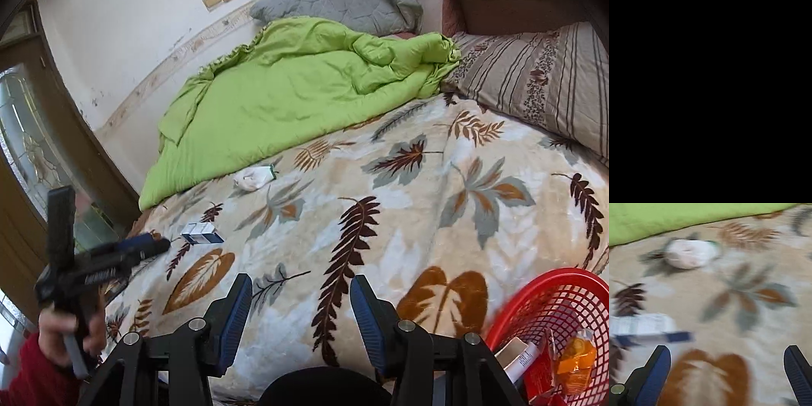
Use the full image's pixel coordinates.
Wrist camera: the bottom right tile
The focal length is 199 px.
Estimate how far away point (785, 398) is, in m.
0.20
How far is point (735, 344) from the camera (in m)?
0.26
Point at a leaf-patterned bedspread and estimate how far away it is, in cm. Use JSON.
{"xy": [761, 288], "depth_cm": 33.5}
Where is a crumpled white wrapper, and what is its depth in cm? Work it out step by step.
Pixel: (690, 252)
Edge pixels: (663, 253), (717, 256)
Apparent size = √((717 − 663)² + (256 − 253)²) = 54 px
Real size ≈ 10.2 cm
Distance from the camera = focal length × real size / apparent size = 199 × 10.2 / 54 = 37.6 cm
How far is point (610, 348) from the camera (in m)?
0.24
